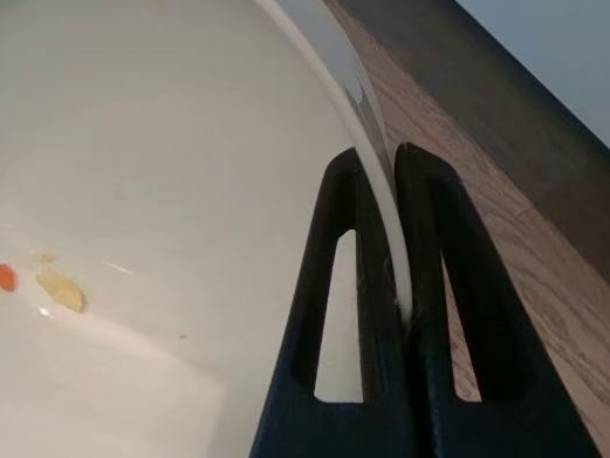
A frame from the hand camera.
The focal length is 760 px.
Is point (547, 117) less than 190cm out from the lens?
yes
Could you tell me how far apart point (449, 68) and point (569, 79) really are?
199mm
